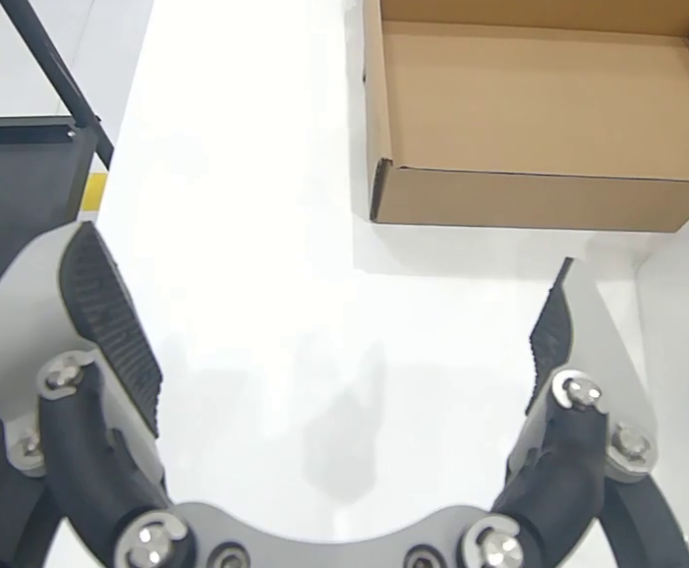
Input: What's the as-the-crow-flies distance from pixel <373, 473> to pixel <5, 152> in inches?
Output: 22.2
Input: What's the as-the-crow-flies distance from pixel <352, 76> to pixel <441, 211> in inches?
Output: 5.7
Input: What's the as-the-crow-flies distance from pixel <106, 142> to pixel <9, 146> in inches?
Output: 4.6
Input: What depth does the camera see pixel <602, 249> at in inches?
Output: 12.6
Input: quick q: pixel <106, 142> farther from cam than pixel <352, 76>?
Output: yes
